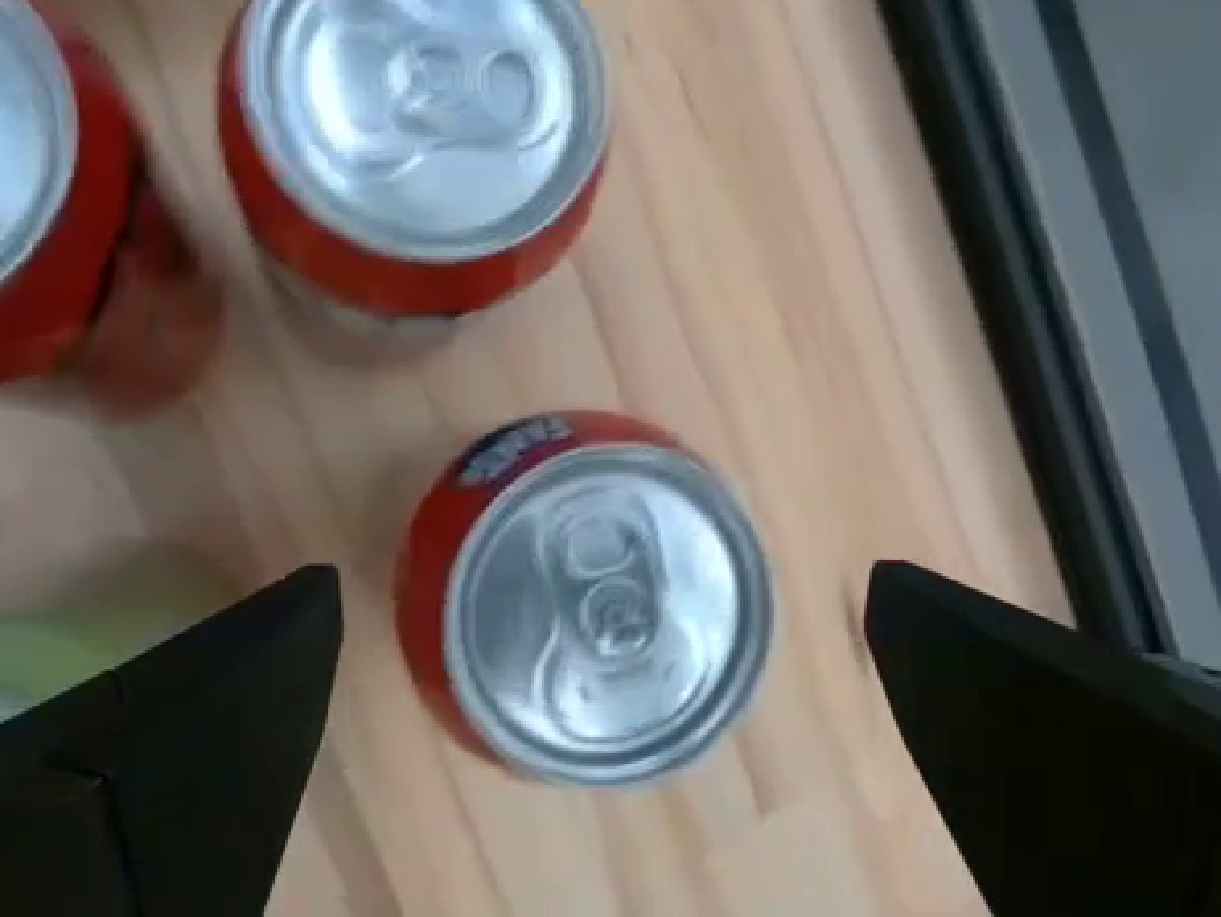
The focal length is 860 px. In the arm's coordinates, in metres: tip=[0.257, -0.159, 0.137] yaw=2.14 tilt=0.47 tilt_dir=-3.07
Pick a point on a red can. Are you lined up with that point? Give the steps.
Red can: at (588, 595)
Where the gripper would land: (574, 577)
Error right in the image ~ 0.002 m
Error up in the image ~ -0.002 m
Image right, in the arm's axes = (cos(yaw), sin(yaw)) = (cos(2.14), sin(2.14)) = (-0.539, 0.842)
Image up, in the arm's axes = (-sin(yaw), cos(yaw)) = (-0.842, -0.539)
Move = error right * image right + error up * image up = 0.002 * (-0.539, 0.842) + (-0.002) * (-0.842, -0.539) = (0.001, 0.003) m
Target = tip + move = (0.257, -0.159) + (0.001, 0.003) = (0.258, -0.156) m
Distance to move = sqrt(0.001**2 + 0.003**2) = 0.003 m
Lined up (within 0.02 m)? 0.003 < 0.02, so yes
